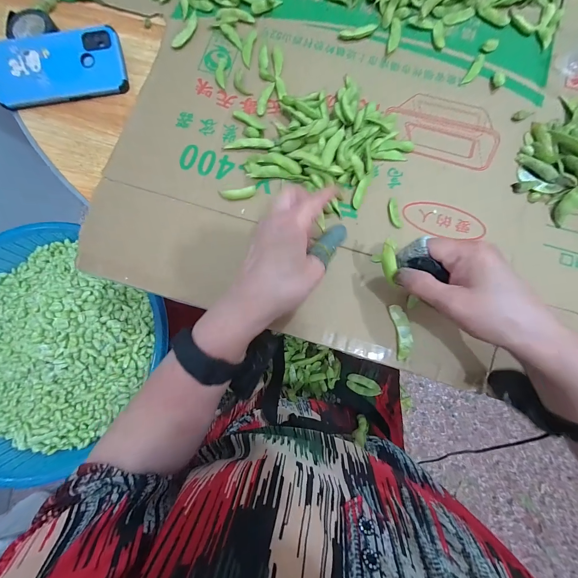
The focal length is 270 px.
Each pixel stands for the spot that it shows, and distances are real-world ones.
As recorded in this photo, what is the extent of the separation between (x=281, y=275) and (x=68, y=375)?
42.2 cm

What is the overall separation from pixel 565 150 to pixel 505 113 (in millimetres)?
81

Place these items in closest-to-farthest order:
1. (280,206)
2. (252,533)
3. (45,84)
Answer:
1. (252,533)
2. (280,206)
3. (45,84)

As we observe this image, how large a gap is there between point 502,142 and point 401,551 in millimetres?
435

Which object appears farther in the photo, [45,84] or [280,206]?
[45,84]

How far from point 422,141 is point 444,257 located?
0.200 meters

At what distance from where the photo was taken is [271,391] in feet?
1.292

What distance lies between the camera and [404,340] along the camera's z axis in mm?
292

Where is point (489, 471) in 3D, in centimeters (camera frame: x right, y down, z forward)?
(67.9, 61.6, 91.0)

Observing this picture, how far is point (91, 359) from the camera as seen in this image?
0.416 meters

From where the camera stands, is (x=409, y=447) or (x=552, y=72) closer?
(x=552, y=72)

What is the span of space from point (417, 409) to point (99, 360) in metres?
0.969

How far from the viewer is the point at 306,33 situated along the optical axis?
1.169ft

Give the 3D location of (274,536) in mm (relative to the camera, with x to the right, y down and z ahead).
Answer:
(-9, 163, 177)

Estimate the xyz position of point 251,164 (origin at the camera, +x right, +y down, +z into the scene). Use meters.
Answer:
(-0.046, -0.151, 0.326)

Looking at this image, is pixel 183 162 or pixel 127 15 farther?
pixel 127 15

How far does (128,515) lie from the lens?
0.190m

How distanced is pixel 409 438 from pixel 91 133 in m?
1.154

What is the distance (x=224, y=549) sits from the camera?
0.536 ft

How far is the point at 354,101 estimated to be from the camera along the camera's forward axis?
1.058ft

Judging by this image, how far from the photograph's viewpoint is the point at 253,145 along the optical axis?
33.1cm

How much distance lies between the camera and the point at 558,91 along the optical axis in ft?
1.117

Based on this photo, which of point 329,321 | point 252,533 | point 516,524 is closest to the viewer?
point 252,533
